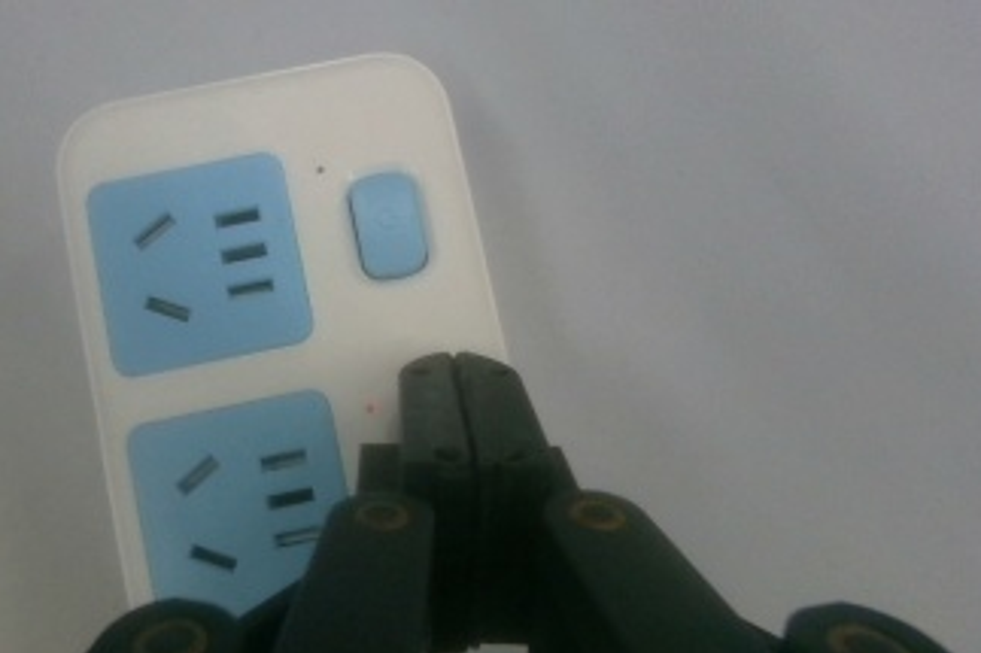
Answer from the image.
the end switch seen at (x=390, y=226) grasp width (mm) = 11
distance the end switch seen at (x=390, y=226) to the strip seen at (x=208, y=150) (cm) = 3.4
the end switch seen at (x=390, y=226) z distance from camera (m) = 0.112
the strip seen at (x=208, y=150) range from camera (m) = 0.114
